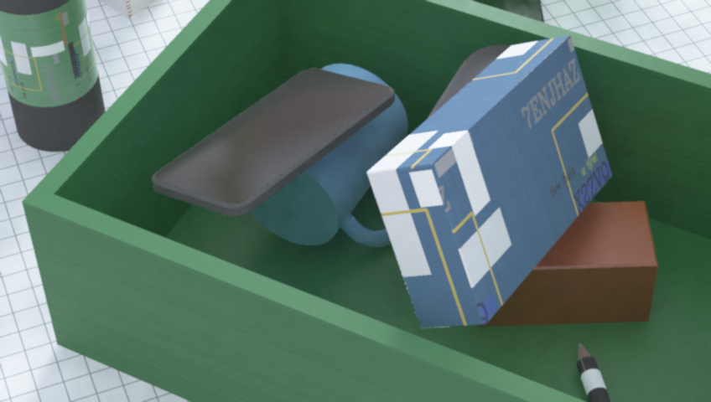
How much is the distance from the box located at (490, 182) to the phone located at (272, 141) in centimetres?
14.9
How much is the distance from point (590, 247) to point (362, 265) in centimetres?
14.4
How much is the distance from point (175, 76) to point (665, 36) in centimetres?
37.4
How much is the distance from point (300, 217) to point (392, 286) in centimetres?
7.0
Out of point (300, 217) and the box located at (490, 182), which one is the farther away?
point (300, 217)
